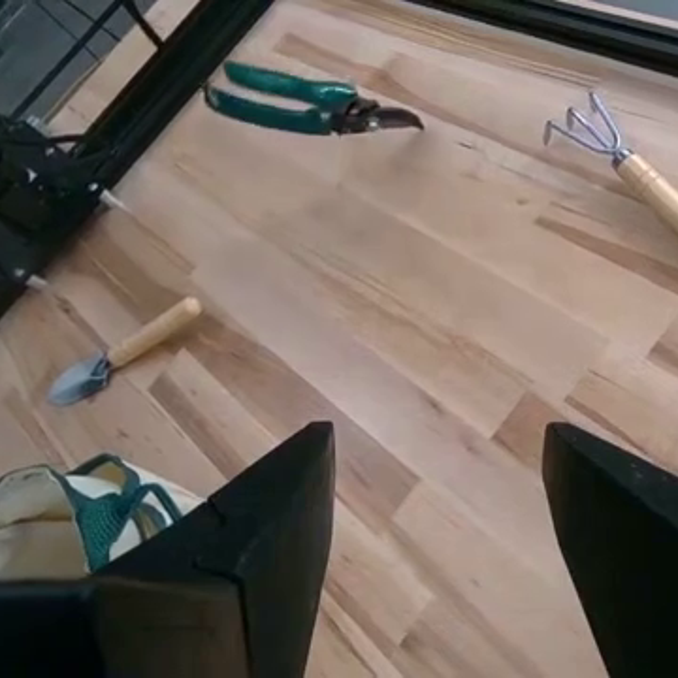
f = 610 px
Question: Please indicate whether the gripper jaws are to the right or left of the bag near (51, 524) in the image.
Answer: Right.

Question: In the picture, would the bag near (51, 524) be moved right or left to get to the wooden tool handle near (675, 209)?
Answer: Right.

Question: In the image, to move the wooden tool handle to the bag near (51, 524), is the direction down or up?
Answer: Down.

